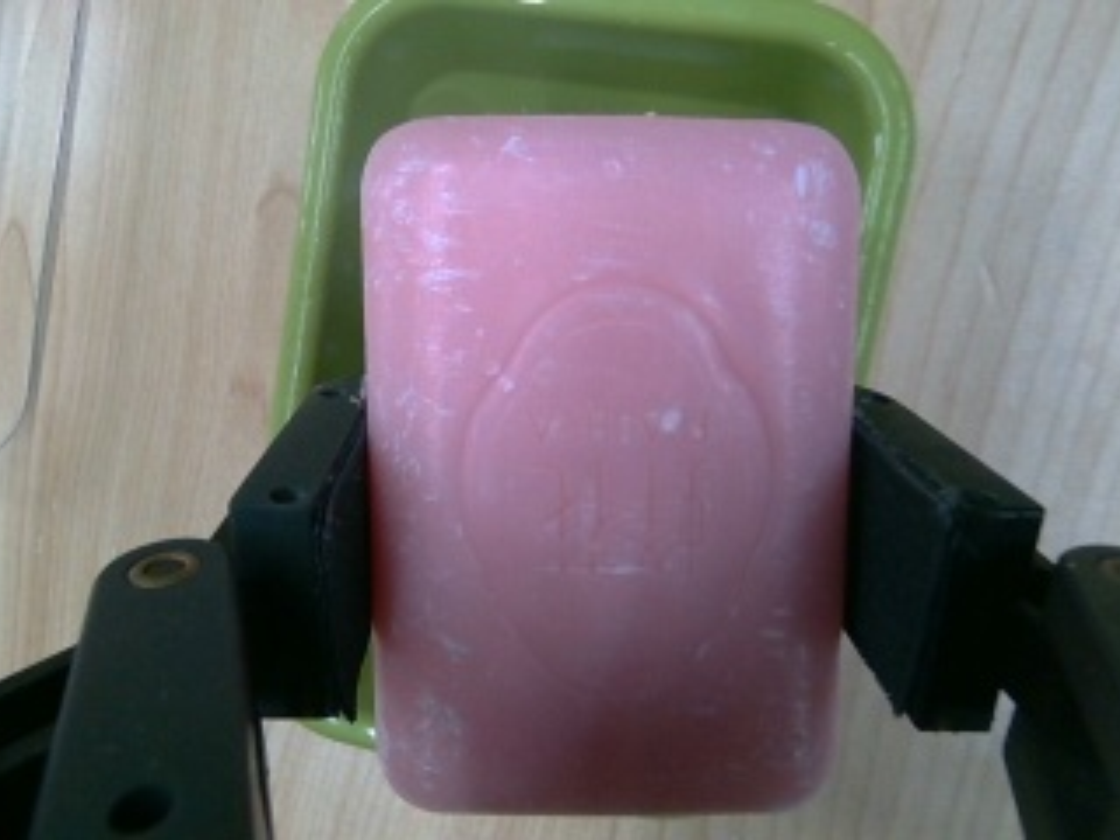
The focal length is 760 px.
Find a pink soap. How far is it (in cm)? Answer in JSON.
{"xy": [614, 253], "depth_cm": 6.5}
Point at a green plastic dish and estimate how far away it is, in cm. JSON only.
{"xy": [778, 61], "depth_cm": 11.0}
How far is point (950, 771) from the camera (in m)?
0.149
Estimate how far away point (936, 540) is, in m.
0.064
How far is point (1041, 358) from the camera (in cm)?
13.9
